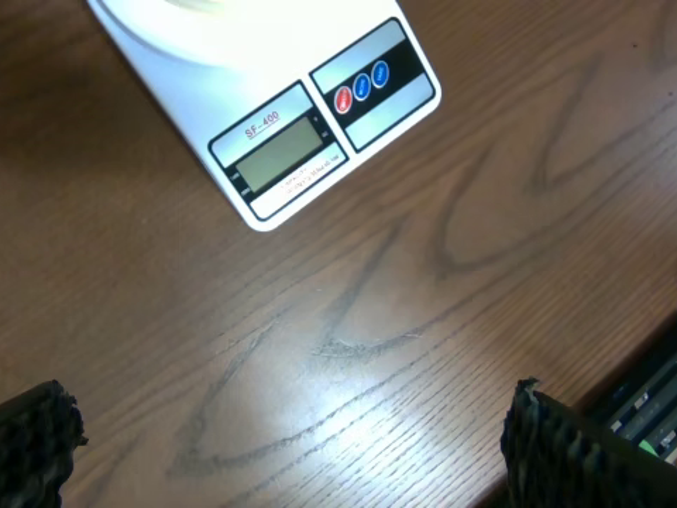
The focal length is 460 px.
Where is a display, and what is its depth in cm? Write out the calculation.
Location: (284, 150)
Edges: (245, 179), (313, 129)
Size in pixels = sqrt((313 - 245)**2 + (179 - 129)**2) = 84 px
Actual size ~ 5.0 cm
Distance from the camera = focal length * actual size / size in pixels = 460 * 5.0 / 84 = 27.4 cm
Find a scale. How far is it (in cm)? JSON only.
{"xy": [289, 83], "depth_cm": 26.4}
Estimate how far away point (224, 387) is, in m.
0.285
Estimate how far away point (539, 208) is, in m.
0.326
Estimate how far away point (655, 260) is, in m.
0.350
